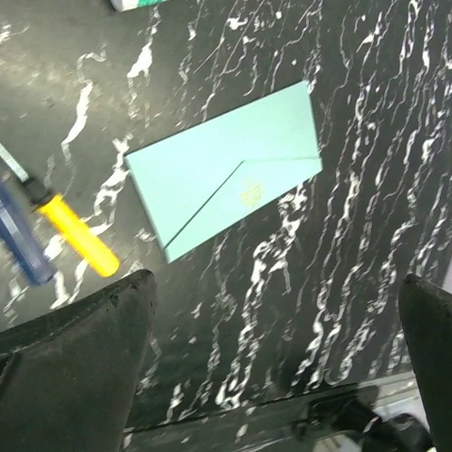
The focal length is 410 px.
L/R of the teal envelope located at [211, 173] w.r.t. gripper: left
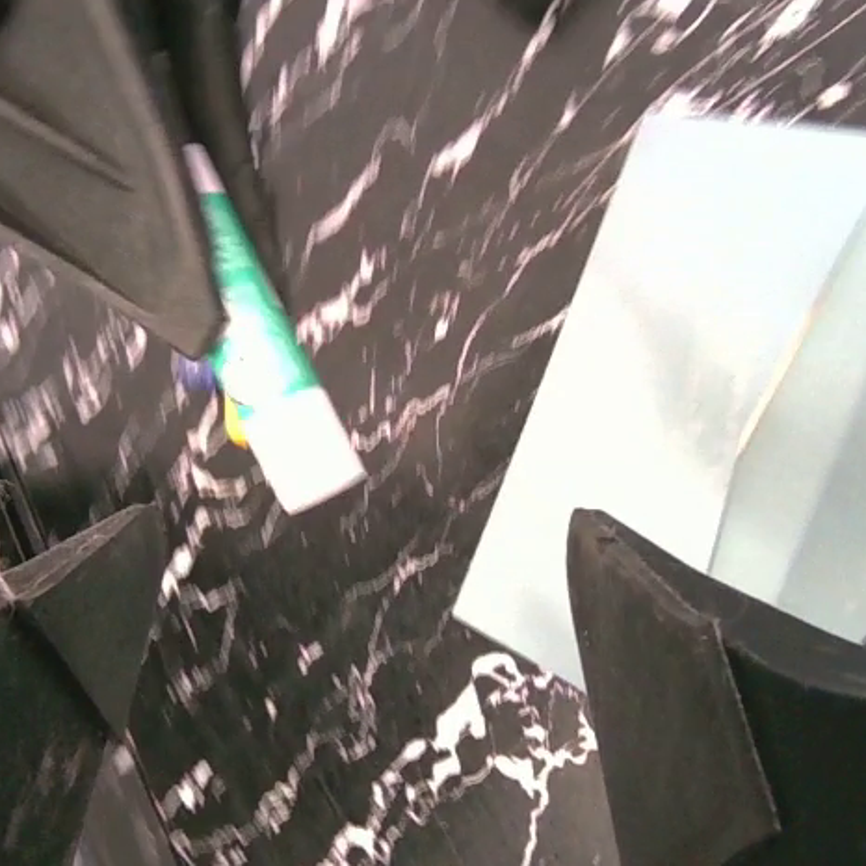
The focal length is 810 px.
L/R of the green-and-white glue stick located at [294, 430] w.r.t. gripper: left
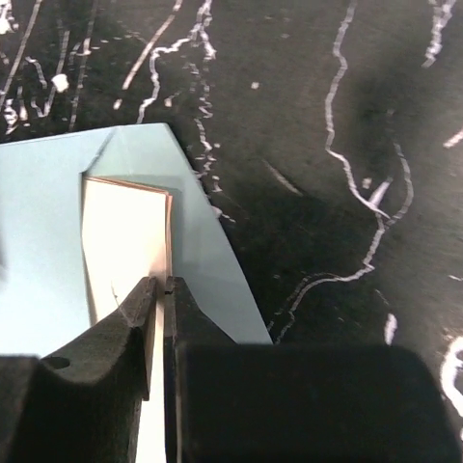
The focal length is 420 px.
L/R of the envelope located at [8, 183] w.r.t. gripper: left
